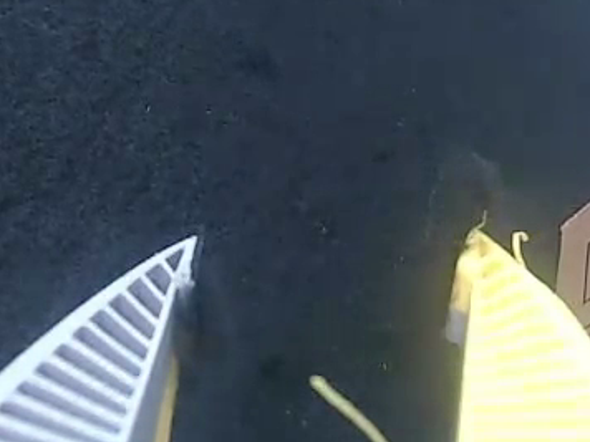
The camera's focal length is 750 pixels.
[request] Need depth of point <415, 32> from the camera. I need it in metres.
[reply] approx. 0.273 meters
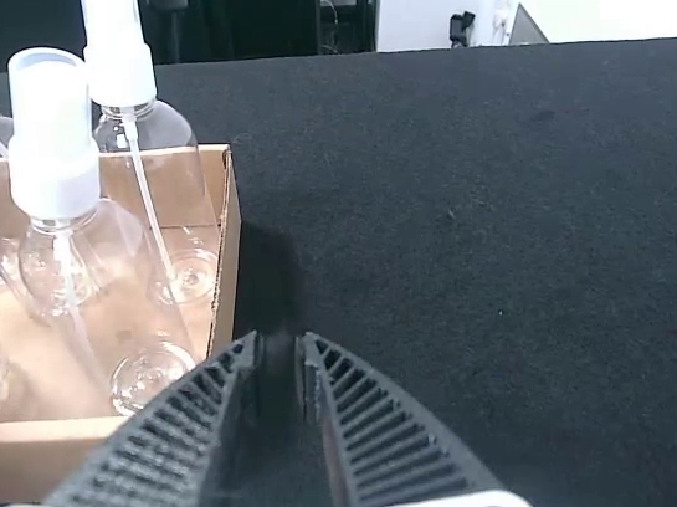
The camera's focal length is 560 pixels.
[request] Need depth of point <247, 322> from the camera. I need it in metres.
[reply] approx. 0.251 meters
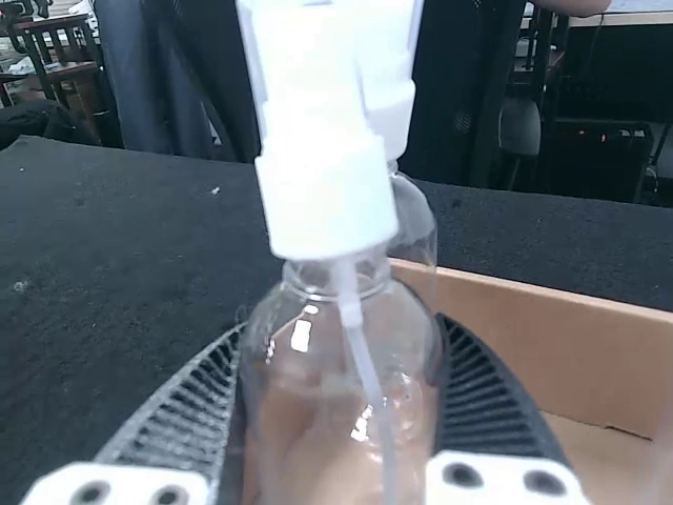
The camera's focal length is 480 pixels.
[request] Need depth of point <62, 37> from the camera. I need it in metres.
[reply] approx. 1.913 meters
